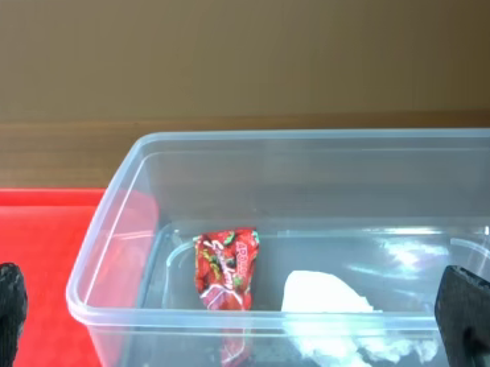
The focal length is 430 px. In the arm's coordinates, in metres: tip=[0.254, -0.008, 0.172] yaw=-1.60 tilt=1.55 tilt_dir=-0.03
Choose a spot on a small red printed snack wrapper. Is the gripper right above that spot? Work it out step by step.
Small red printed snack wrapper: at (225, 248)
Spot straight below the gripper: below the image
Error right in the image: about -0.010 m
Error up in the image: about 0.206 m
Image right, in the arm's axes = (cos(yaw), sin(yaw)) = (cos(-1.60), sin(-1.60)) = (-0.029, -1.000)
Image up, in the arm's axes = (-sin(yaw), cos(yaw)) = (1.000, -0.029)
Move = error right * image right + error up * image up = -0.010 * (-0.029, -1.000) + 0.206 * (1.000, -0.029) = (0.206, 0.004) m
New position = tip + move = (0.254, -0.008) + (0.206, 0.004) = (0.460, -0.004) m
Length of the move = sqrt(0.206^2 + 0.004^2) = 0.206 m
Lined up (within 0.02 m)? 0.206 >= 0.02, so no
